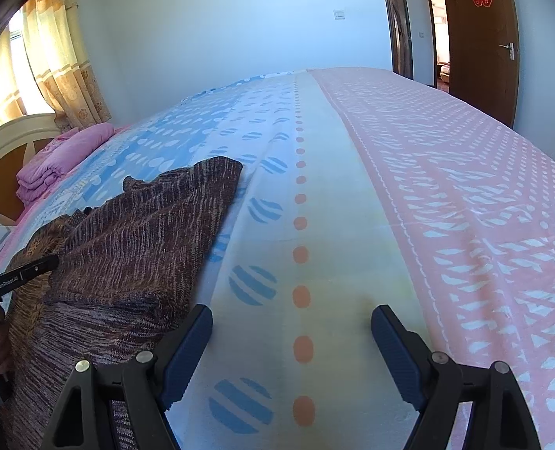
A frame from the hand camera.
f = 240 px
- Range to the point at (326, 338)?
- approximately 10.8 centimeters
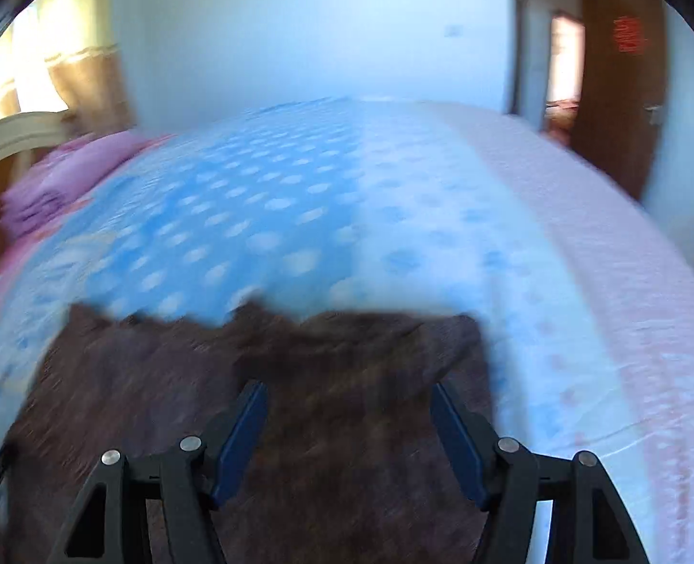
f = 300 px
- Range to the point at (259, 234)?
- approximately 30.8 centimeters
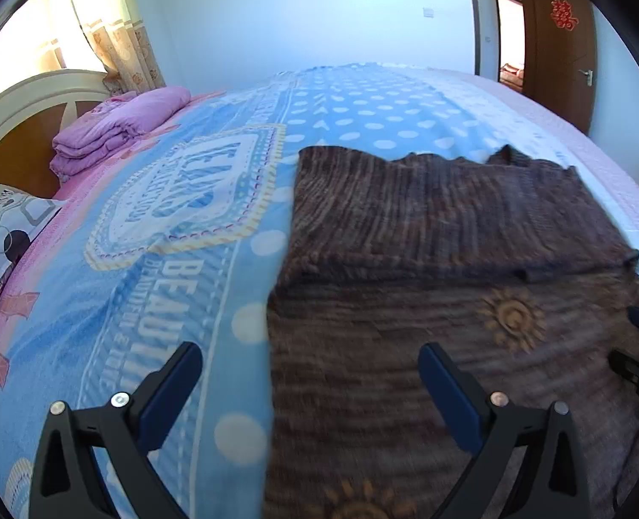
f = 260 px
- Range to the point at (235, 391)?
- approximately 12.8 centimeters
